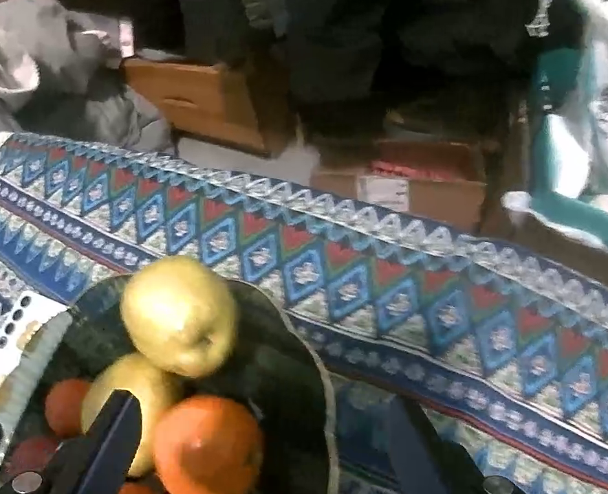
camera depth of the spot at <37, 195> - 15.0 inches.
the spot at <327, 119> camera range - 29.5 inches.
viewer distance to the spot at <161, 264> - 8.8 inches.
